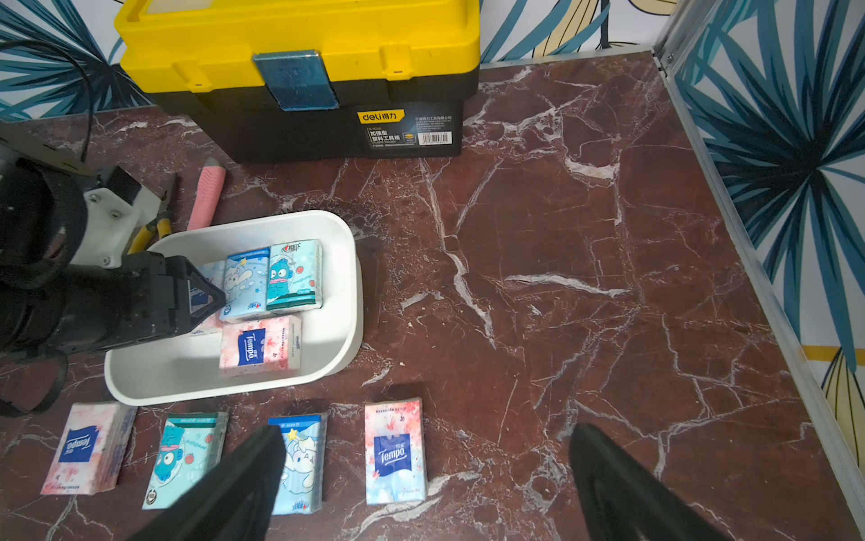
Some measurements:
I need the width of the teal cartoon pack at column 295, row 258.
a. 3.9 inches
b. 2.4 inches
b. 2.4 inches
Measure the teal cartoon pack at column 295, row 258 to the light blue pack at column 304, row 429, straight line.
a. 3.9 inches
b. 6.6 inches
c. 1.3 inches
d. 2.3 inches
b. 6.6 inches
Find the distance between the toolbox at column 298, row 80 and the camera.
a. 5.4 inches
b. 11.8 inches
b. 11.8 inches
